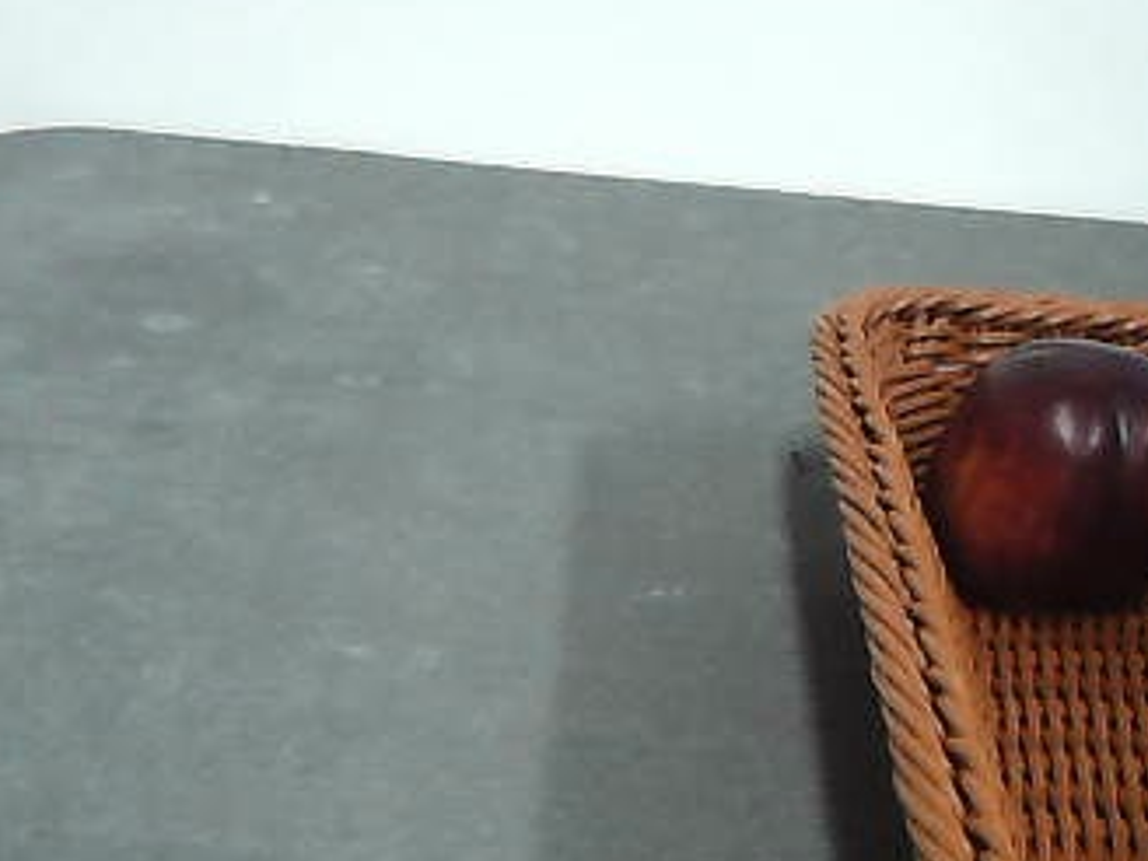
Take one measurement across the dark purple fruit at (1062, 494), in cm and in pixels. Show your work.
Actual span ≈ 6.3 cm
Edges: (1062, 341), (1062, 607)
Span in the image = 607 - 341 = 266 px
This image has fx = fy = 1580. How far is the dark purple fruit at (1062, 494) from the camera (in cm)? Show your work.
Distance = focal length · actual span / span in the image = 1580 · 6.3 / 266 = 37.4 cm
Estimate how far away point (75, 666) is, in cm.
35.7
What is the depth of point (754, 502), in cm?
45.4
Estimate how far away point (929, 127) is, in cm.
69.8
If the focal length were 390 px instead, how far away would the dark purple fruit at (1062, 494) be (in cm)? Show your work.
Distance = focal length · actual span / span in the image = 390 · 6.3 / 266 = 9.2 cm
